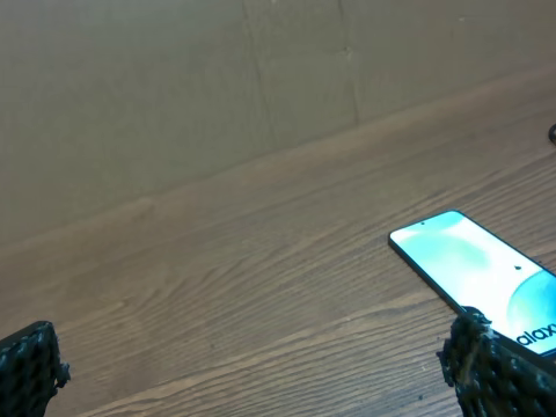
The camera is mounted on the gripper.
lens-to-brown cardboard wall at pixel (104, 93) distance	20.8 inches
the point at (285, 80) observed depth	23.4 inches
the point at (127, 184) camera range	23.3 inches
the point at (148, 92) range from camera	21.4 inches
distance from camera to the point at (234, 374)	11.1 inches
